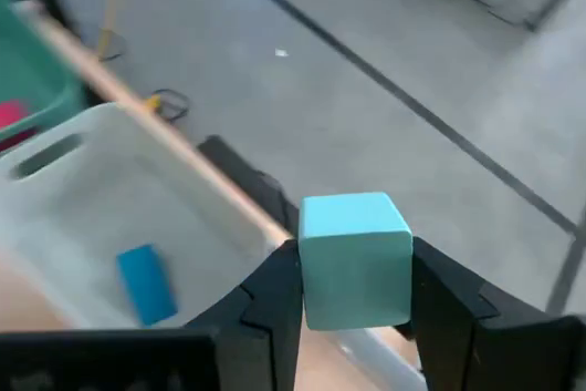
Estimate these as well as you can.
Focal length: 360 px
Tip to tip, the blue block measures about 6.6 cm.
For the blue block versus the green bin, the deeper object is the green bin.
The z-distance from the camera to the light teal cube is 9.5 cm.
